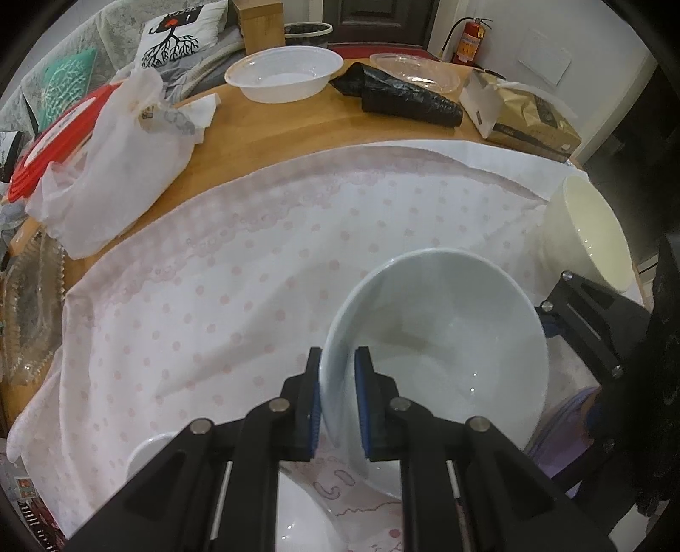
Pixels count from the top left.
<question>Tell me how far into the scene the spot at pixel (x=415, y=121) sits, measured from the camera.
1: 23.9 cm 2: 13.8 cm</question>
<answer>1</answer>
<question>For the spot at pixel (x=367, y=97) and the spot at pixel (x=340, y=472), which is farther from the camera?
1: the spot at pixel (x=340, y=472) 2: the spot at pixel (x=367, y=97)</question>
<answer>2</answer>
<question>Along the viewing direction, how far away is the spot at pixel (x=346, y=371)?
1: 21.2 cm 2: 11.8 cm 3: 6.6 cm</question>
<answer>2</answer>
